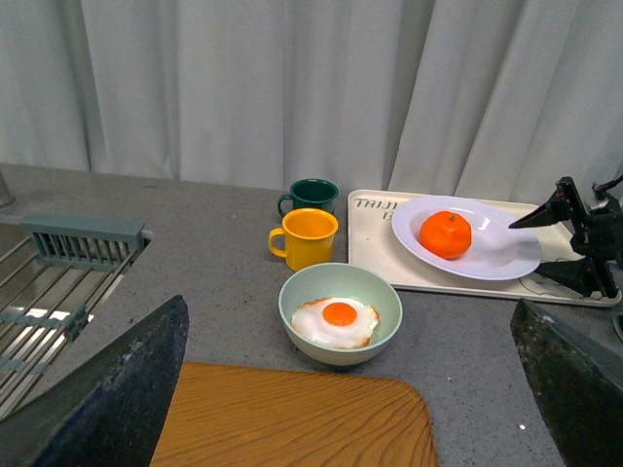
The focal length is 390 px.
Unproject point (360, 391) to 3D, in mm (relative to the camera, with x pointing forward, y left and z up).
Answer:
(384, -50, -151)

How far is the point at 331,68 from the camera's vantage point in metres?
0.634

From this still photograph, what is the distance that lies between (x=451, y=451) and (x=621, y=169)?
61.5 cm

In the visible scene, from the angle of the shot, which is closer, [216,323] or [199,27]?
[216,323]

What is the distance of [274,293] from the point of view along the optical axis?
20.27 inches

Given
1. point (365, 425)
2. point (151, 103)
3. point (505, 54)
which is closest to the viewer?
point (365, 425)

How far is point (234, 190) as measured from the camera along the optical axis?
0.758 m

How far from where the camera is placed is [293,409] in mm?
365

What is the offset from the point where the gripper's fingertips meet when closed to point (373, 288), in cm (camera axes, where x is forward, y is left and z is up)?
(37.0, -6.6, -4.1)

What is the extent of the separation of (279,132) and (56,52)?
1.335 feet

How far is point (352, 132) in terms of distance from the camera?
2.240 feet

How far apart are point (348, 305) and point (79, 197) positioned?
0.554 meters

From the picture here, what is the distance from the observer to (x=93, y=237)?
62.2 centimetres

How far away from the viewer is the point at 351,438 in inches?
13.53

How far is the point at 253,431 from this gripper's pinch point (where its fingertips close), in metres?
0.293

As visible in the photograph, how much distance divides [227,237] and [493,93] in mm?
481

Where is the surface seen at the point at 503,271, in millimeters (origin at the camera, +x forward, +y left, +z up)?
(560, -280, -47)

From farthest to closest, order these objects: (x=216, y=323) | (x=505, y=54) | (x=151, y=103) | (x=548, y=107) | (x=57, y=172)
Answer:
(x=57, y=172), (x=151, y=103), (x=548, y=107), (x=505, y=54), (x=216, y=323)

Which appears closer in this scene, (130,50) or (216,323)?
(216,323)

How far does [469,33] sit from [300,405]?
22.36 inches

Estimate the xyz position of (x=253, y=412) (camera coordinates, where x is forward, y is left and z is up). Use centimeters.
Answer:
(36.0, 5.3, -16.1)

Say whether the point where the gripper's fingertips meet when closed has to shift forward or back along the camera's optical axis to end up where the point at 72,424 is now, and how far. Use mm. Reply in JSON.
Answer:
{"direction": "back", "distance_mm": 42}

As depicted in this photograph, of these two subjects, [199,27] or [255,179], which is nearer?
[199,27]

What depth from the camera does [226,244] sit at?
605 millimetres

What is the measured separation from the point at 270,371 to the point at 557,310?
0.395 m

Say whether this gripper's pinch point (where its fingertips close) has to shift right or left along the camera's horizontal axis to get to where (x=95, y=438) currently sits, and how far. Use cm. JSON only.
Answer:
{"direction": "left", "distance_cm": 4.6}

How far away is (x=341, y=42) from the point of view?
60.9 centimetres
